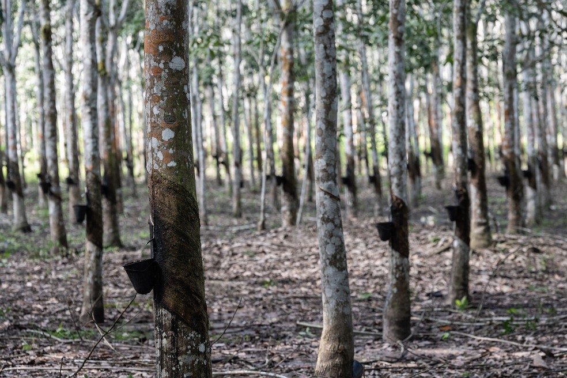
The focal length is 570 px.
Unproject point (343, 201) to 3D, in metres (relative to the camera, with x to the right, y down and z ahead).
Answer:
(2.32, 0.48, 22.11)

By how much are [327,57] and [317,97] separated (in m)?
0.34

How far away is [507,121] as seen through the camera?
11484 millimetres

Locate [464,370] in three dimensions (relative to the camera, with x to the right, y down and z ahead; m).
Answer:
(1.62, 1.62, 5.13)

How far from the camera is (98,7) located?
23.4 ft

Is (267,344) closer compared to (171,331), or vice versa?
(171,331)

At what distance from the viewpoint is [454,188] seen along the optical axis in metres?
7.08

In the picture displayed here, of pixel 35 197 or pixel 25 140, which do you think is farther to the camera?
pixel 25 140

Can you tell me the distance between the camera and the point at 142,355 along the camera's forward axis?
520cm

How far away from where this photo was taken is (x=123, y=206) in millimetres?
19219

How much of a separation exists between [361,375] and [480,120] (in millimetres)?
5854

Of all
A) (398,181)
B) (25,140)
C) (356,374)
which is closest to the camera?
(356,374)

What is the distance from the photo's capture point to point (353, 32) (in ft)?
48.4

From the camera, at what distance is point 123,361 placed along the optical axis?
489 centimetres

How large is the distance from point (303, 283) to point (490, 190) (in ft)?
52.9

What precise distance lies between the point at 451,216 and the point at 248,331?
283 centimetres

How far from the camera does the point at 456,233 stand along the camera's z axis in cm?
714

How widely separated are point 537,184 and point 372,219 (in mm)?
4283

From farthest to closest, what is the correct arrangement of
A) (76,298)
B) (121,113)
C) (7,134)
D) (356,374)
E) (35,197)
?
(121,113), (35,197), (7,134), (76,298), (356,374)

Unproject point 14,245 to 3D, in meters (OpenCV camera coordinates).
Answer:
(-5.85, 1.24, 12.49)

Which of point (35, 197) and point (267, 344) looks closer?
point (267, 344)

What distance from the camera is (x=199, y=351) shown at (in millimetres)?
3229

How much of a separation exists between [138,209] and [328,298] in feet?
51.2
